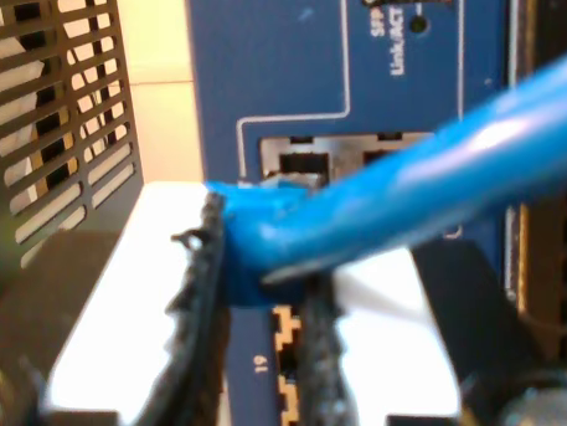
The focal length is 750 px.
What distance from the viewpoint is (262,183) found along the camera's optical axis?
0.377 feet

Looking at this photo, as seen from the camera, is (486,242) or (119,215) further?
(119,215)

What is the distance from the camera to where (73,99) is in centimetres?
43.7

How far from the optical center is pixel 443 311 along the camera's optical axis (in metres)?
0.080

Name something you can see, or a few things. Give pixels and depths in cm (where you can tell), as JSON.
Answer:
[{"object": "switch", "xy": [267, 22], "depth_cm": 10.8}, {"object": "cable", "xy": [477, 159]}]

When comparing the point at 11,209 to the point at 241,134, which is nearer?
the point at 241,134

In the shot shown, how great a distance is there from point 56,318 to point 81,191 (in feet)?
1.254

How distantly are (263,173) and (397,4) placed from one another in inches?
1.24

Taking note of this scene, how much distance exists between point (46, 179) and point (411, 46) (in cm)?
33.1

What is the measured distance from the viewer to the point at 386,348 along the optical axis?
7.4 centimetres

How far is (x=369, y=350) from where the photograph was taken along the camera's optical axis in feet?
0.241

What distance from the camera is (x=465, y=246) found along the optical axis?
0.094 metres

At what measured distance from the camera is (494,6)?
10.2cm

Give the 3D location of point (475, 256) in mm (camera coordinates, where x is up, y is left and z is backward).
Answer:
(-5, -23, -92)

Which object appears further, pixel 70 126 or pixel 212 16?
pixel 70 126

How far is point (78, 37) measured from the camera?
0.446 meters

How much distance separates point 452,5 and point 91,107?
15.28 inches

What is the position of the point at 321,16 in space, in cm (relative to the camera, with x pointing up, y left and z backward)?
(2.8, -0.5, -10.6)
